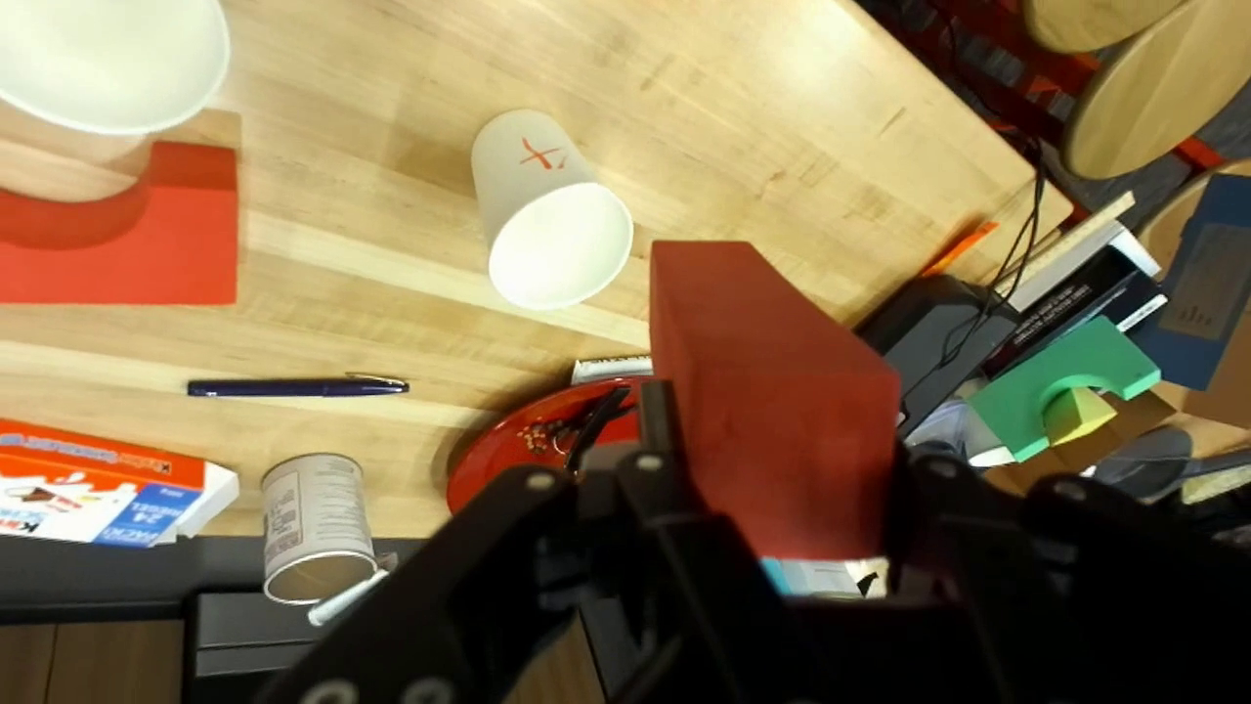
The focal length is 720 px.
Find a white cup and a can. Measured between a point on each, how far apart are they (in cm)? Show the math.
White cup: at (558, 223), depth ≈ 34.9 cm
Can: at (319, 544), depth ≈ 51.6 cm
Offset across the image ≈ 27.5 cm
Depth offset = 51.6 - 34.9 = 16.7 cm
Straight-line distance = √(offset across the image² + depth offset²) = √(27.5² + 16.7²) = 32.2 cm
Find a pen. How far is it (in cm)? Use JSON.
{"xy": [354, 384], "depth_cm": 50.5}
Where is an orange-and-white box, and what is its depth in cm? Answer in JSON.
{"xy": [93, 490], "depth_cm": 46.5}
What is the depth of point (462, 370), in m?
0.542
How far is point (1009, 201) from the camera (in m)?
0.628
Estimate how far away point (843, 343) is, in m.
0.151
